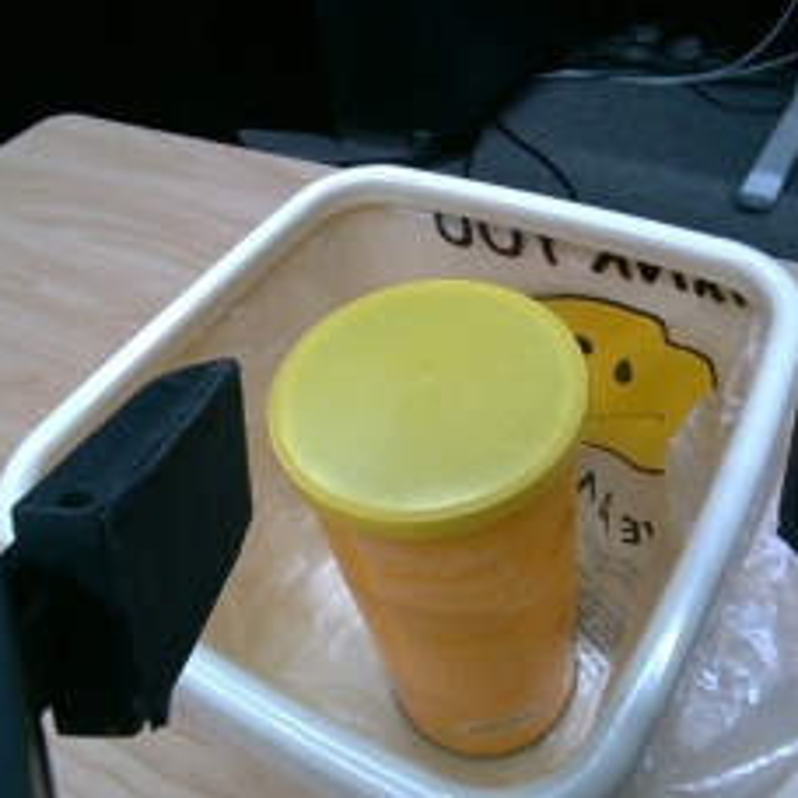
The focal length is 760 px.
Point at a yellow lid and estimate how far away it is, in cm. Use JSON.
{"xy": [432, 383], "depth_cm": 16.8}
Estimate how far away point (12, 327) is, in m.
0.455
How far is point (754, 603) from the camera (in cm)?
19.4
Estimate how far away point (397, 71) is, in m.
1.549
